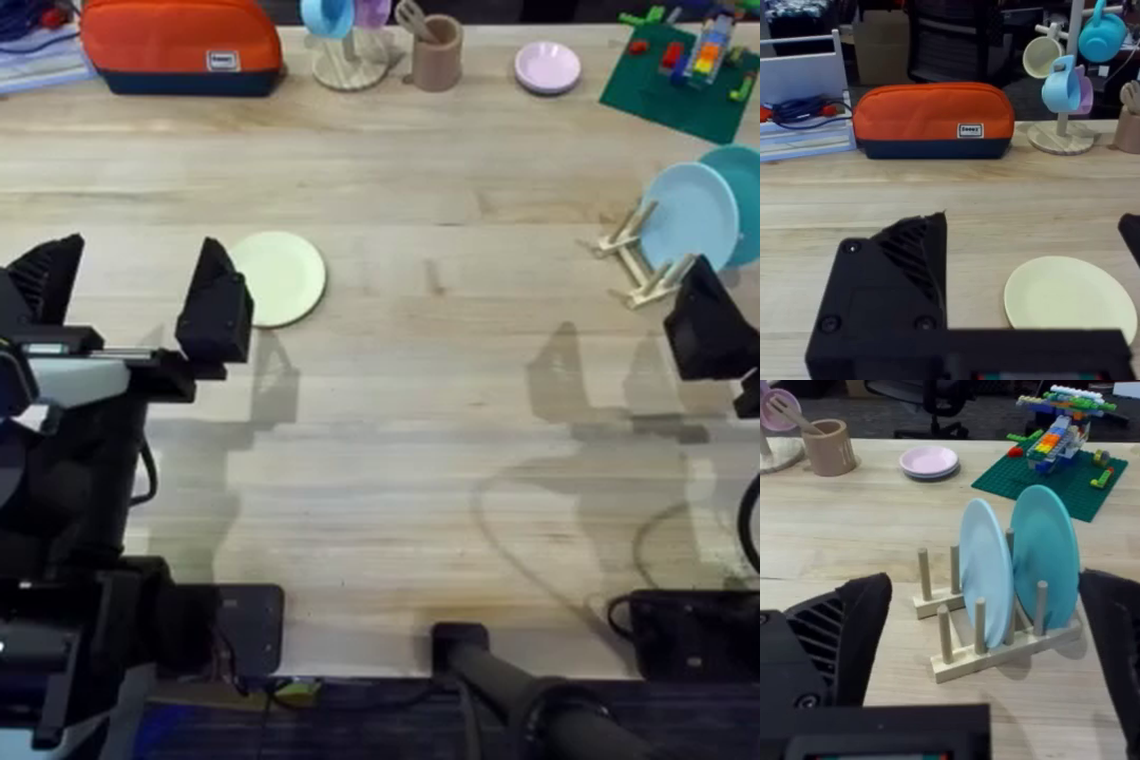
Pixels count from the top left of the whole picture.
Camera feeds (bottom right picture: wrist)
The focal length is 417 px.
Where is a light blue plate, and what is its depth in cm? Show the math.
Pixel: (985, 572)
Edge pixels: (986, 503), (986, 645)
Size in the image = 645 − 503 = 142 px
Actual size ≈ 10.8 cm
Depth = focal length × actual size / size in the image = 417 × 10.8 / 142 = 31.7 cm
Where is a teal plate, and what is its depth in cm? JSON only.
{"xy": [1046, 557], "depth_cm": 31.9}
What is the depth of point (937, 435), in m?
2.38
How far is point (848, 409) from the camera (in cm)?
295.2
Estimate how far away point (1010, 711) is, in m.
0.30
